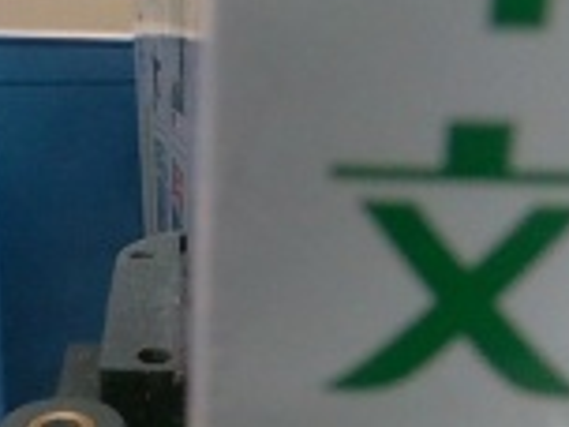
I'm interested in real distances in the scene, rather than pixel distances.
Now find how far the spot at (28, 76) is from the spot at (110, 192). Estimated: 4.7 centimeters.
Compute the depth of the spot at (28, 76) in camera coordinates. 22.9 centimeters from the camera.
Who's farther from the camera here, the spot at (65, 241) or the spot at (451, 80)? The spot at (65, 241) sits farther back.
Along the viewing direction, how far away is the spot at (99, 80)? 24.0 centimeters, roughly.
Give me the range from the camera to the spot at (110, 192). Roughly 25.7 centimeters.
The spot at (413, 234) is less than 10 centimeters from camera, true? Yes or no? yes
